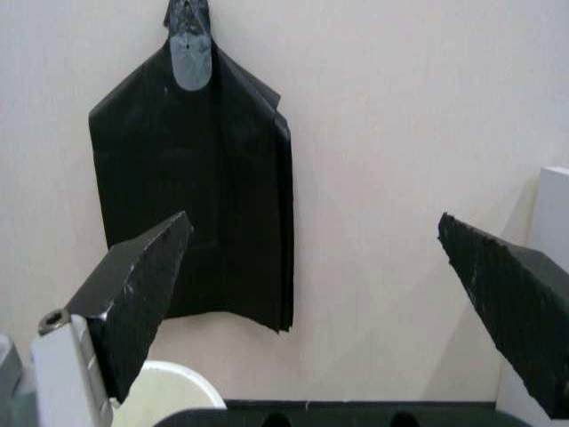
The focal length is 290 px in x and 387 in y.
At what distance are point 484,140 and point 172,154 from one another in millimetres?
489

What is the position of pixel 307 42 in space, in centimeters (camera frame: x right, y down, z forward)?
(3.8, -19.7, 43.8)

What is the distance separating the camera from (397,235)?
1.602ft

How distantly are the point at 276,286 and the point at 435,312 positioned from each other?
285 mm

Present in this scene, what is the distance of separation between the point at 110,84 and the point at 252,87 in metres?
0.24

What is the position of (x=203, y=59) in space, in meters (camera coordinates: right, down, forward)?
(-0.117, -0.174, 0.426)

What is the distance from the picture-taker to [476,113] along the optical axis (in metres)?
0.44

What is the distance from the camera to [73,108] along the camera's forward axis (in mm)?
484

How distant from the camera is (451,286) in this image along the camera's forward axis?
49.9 cm

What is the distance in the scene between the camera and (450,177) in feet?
1.52

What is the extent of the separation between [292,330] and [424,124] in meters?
0.35

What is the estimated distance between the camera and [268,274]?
48.4 cm

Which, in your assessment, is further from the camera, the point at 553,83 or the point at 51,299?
the point at 51,299

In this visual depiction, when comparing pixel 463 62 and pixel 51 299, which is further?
pixel 51 299

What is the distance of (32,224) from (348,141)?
0.58 metres

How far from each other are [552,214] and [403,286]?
21.5 centimetres

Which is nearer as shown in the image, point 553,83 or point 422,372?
point 553,83

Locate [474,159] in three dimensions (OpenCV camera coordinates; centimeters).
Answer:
(30.5, -6.7, 45.5)

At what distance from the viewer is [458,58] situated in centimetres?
42.8

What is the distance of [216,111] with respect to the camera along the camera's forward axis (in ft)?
1.44

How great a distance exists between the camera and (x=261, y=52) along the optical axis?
44.5cm
